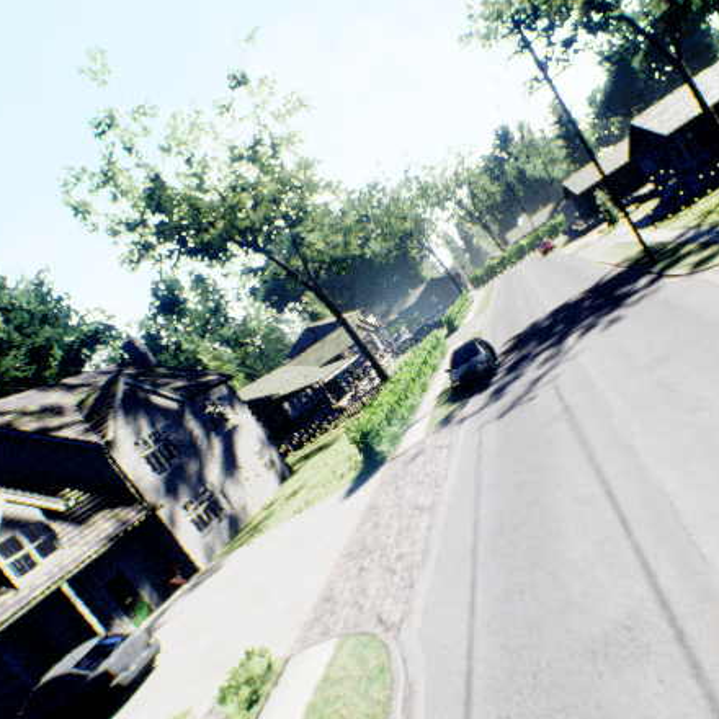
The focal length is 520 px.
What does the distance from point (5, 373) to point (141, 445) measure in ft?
114

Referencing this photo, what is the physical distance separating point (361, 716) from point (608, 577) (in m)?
3.97

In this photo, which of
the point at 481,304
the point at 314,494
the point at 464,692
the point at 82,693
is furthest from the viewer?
the point at 481,304

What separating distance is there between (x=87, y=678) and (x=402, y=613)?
10034 mm

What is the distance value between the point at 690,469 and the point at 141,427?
76.0 feet

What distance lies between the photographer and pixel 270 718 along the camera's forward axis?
8.77m

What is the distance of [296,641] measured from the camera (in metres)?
11.0

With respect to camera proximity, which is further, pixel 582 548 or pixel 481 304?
pixel 481 304

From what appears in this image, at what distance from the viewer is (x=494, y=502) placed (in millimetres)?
10859

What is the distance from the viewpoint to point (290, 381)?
160ft

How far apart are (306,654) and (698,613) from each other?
7292 mm

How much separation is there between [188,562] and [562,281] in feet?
93.0

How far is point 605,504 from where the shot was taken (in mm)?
8128

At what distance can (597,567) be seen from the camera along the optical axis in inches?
272

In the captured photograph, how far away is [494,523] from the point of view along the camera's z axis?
10.0 meters

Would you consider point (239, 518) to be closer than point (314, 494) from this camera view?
No

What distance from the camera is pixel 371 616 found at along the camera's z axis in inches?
385

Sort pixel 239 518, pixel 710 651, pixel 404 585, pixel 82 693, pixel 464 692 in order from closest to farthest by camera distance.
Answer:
pixel 710 651 → pixel 464 692 → pixel 404 585 → pixel 82 693 → pixel 239 518

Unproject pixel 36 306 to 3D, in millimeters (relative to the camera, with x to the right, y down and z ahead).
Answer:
(-33947, -5473, 60843)

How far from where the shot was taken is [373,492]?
57.4 feet

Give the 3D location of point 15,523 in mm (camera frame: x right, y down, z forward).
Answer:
(-11262, 5518, 18702)

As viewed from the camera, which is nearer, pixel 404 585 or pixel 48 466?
pixel 404 585

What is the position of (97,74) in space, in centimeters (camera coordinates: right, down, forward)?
(-1261, -1391, 2802)
